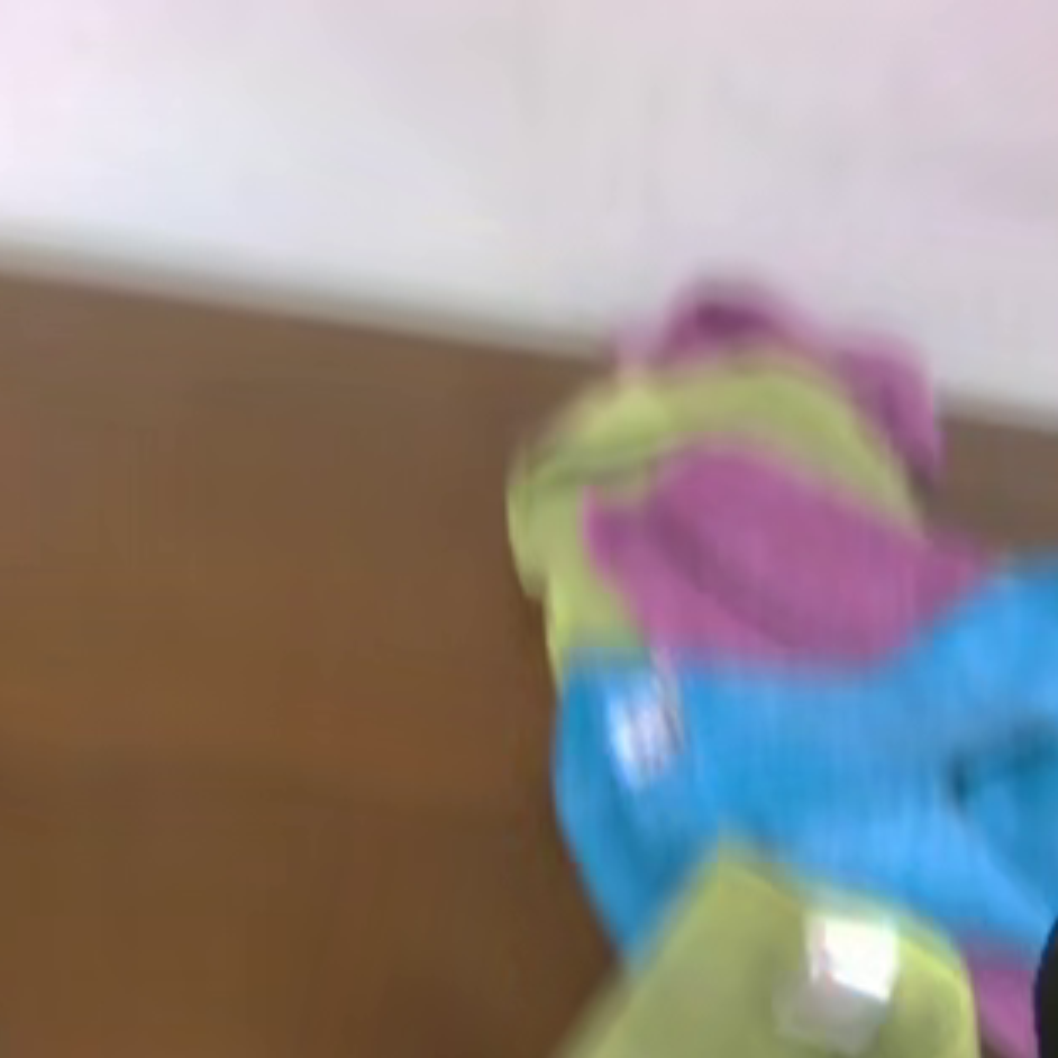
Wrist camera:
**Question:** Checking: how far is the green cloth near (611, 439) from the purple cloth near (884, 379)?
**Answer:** 6.4 inches.

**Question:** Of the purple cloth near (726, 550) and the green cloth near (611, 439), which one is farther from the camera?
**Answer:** The green cloth.

